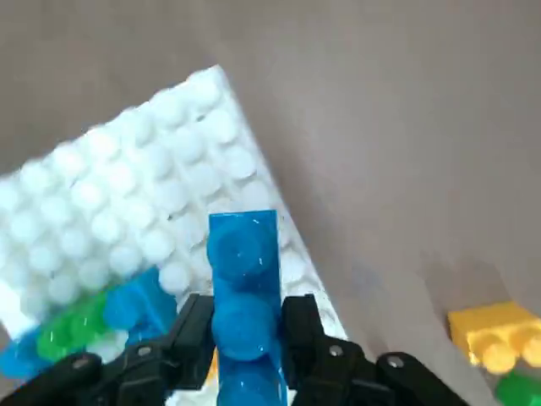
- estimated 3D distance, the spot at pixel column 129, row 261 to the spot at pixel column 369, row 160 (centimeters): 23
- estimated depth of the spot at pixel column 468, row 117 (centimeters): 28
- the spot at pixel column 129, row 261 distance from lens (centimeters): 28
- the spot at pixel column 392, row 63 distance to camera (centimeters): 28
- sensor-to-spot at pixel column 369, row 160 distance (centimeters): 29
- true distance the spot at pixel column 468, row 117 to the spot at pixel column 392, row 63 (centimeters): 8
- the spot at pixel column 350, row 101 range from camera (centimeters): 28
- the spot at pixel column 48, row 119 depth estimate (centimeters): 29
